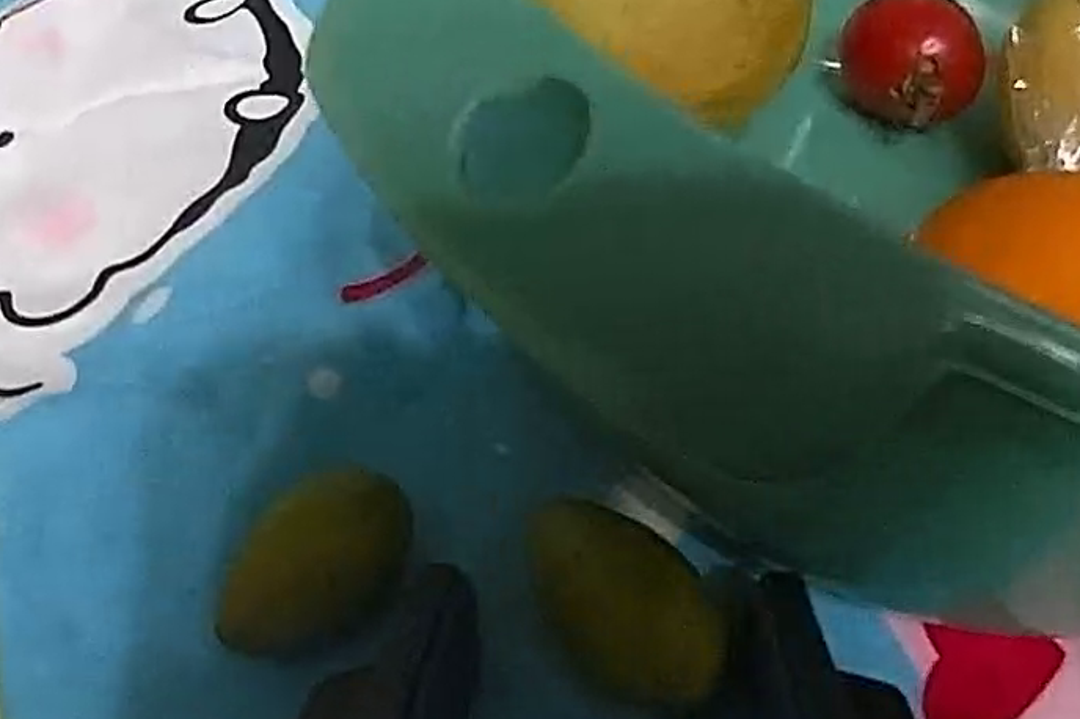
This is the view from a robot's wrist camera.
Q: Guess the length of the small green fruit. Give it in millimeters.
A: About 33 mm.
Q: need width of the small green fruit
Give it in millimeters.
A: About 20 mm.
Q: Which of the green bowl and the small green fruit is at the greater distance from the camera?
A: The small green fruit.
